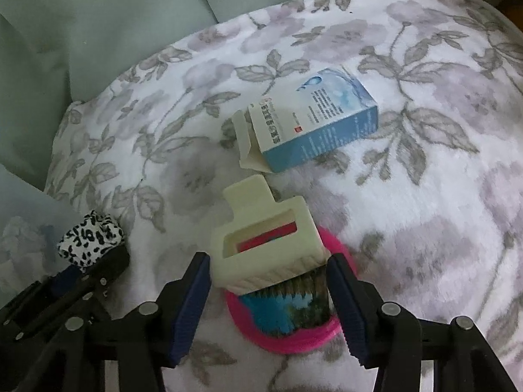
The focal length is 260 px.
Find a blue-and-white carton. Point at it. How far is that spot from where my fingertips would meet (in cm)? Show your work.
Where the fingertips would meet: pixel (268, 260), depth ≈ 12.9 cm
Blue-and-white carton: pixel (313, 127), depth ≈ 13.4 cm
Forward = object depth - fingertip depth = 13.4 - 12.9 = 0.5 cm
Right of the fingertips ≈ 2.4 cm
Down from the fingertips ≈ -6.8 cm
Straight-line distance = √(forward² + right² + down²) = √(0.5² + 2.4² + (-6.8)²) = 7.2 cm
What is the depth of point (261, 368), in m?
0.118
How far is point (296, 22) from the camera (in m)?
0.223
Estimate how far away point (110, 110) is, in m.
0.293
